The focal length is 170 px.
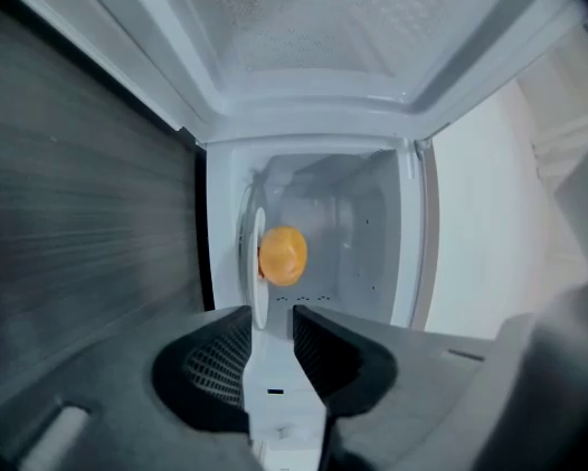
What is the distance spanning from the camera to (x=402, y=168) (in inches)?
6.43

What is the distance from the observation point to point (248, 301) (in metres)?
0.180

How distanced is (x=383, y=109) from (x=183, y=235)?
0.219 m

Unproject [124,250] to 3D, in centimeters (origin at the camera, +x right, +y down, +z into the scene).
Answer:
(-11.4, 1.1, 8.2)

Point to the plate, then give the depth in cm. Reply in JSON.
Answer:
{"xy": [252, 269], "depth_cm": 17.2}

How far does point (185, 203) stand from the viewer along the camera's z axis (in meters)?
0.153

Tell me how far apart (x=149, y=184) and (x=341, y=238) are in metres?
0.401

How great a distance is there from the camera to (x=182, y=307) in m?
0.145

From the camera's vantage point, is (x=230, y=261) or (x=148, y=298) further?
(x=230, y=261)

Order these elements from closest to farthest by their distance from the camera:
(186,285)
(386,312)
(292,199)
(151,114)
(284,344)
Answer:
(151,114) → (186,285) → (386,312) → (284,344) → (292,199)

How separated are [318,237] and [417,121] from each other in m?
0.347

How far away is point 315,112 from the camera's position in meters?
0.118

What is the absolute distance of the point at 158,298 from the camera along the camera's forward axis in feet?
0.368

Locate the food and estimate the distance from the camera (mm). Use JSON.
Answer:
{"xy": [282, 255], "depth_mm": 193}

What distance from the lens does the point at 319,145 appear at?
16.5 cm

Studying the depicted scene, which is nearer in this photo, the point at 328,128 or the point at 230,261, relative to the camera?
the point at 328,128

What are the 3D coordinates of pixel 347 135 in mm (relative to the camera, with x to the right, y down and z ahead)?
(56, -101, 155)

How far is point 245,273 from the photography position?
178 mm

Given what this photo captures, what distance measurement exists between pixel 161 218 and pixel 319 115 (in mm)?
162
